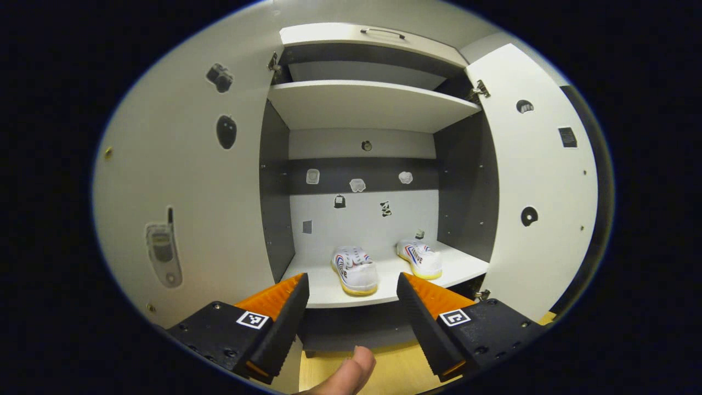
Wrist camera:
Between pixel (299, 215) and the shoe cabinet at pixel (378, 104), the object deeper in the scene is pixel (299, 215).
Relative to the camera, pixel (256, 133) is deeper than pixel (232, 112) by seven centimetres.
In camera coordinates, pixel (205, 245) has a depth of ten centimetres.
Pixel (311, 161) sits forty-seven centimetres from the camera.
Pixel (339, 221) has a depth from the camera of fifty centimetres.
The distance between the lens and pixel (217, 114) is ten centimetres.
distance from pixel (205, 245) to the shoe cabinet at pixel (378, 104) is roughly forty-one centimetres
